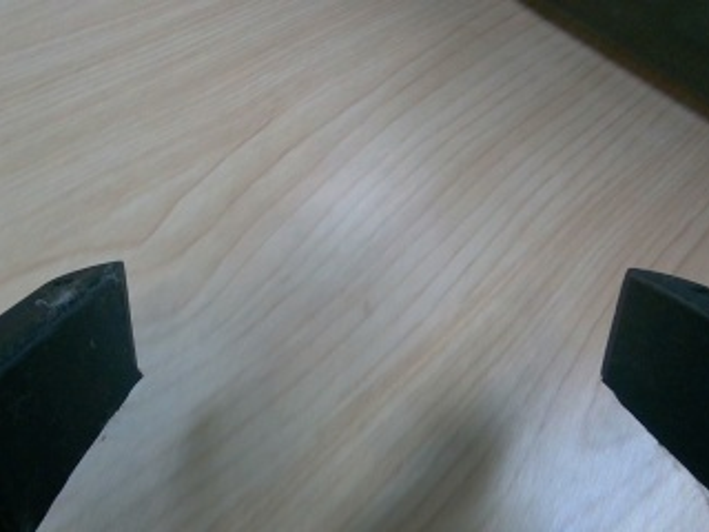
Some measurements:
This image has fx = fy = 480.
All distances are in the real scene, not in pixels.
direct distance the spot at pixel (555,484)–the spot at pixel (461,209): 78 millimeters.
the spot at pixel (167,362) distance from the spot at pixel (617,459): 112 millimeters.
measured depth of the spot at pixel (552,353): 130 millimeters.
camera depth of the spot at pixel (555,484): 114 millimeters.
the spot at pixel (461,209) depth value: 150 millimeters.
